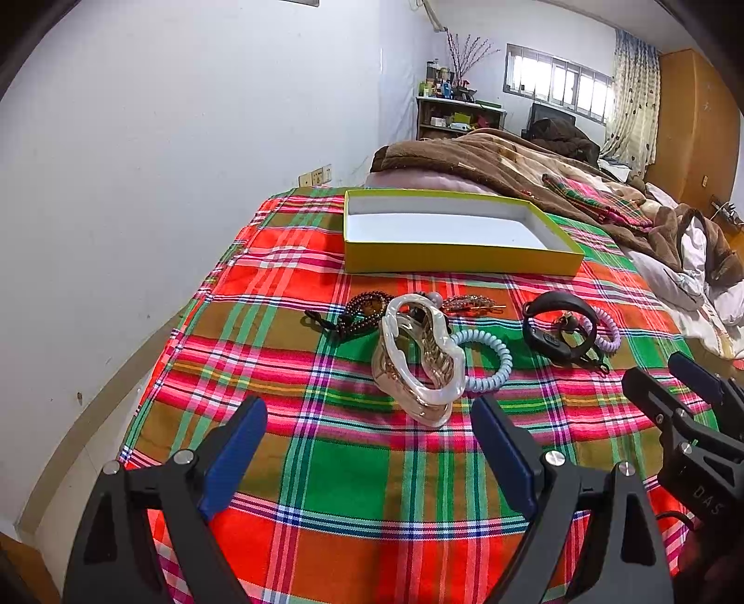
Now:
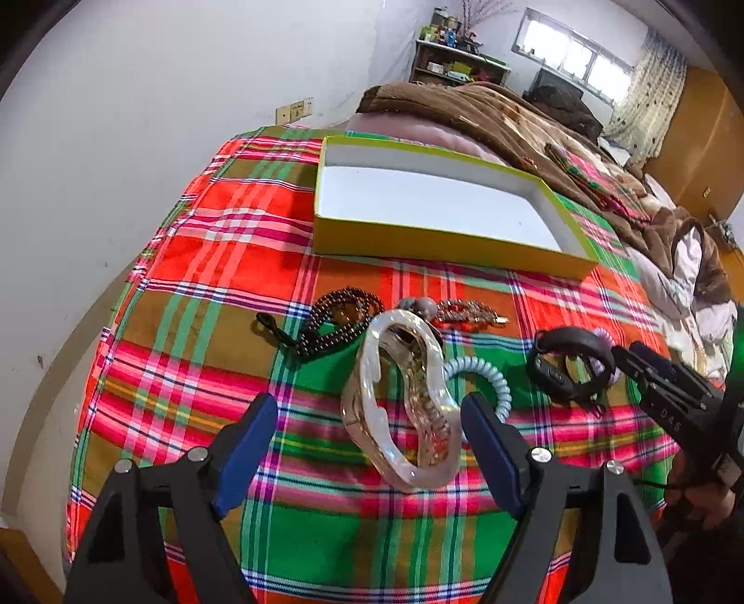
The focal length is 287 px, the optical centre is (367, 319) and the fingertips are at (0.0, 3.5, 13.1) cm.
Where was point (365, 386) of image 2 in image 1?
[387, 337]
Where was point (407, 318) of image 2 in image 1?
[417, 297]
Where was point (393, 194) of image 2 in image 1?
[405, 230]
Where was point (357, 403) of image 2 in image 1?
[383, 358]
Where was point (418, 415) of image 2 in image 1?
[432, 369]
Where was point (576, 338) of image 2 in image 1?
[560, 298]
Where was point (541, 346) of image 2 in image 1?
[530, 310]
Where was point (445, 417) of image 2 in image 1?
[450, 355]
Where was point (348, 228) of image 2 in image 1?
[370, 250]
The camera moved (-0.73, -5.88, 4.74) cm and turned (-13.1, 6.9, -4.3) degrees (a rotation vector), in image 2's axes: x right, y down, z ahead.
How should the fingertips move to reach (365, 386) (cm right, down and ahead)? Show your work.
Same point in image 1: (387, 337)
Lens distortion: small
Corrected for the turn = (387, 337) rotated by (13.1, -6.9, 4.3) degrees = (353, 271)
Disparity in y = 271 - 386 = -115 px
Pixels from centre = 271 - 319 = -48 px
Depth = (focal length · move down - pixels from centre · move ahead) / disparity = (287 · (-5.88) - (-48) · 4.74) / (-115) = (-1687.56 - (-227.52)) / (-115) = -1460.04 / (-115) = 12.7 cm
Right of the camera = (x - centre x) · depth / focal length = (365 - 367) · 12.7 / 287 = -0.1 cm
Down from the camera = (y - centre y) · depth / focal length = (386 - 319) · 12.7 / 287 = 3.0 cm
Offset = (right, down, depth) - fingertips = (-0.1, 3.0, 12.7) - (0.0, 3.5, 13.1) = (-0.1, -0.5, -0.4) cm
If I closed now, would that point be between the fingertips? yes
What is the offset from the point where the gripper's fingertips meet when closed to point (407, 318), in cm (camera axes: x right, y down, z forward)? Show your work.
Same point in image 1: (417, 297)
Lens distortion: small
Corrected for the turn = (417, 297) rotated by (13.1, -6.9, 4.3) degrees = (387, 232)
Disparity in y = 232 - 318 = -86 px
Pixels from centre = 232 - 319 = -87 px
Depth = (focal length · move down - pixels from centre · move ahead) / disparity = (287 · (-5.88) - (-87) · 4.74) / (-86) = (-1687.56 - (-412.38)) / (-86) = -1275.18 / (-86) = 14.8 cm
Right of the camera = (x - centre x) · depth / focal length = (407 - 367) · 14.8 / 287 = 2.1 cm
Down from the camera = (y - centre y) · depth / focal length = (318 - 319) · 14.8 / 287 = -0.1 cm
Offset = (right, down, depth) - fingertips = (2.1, -0.1, 14.8) - (0.0, 3.5, 13.1) = (2.1, -3.6, 1.7) cm
If I closed now, would that point be between the fingertips? no
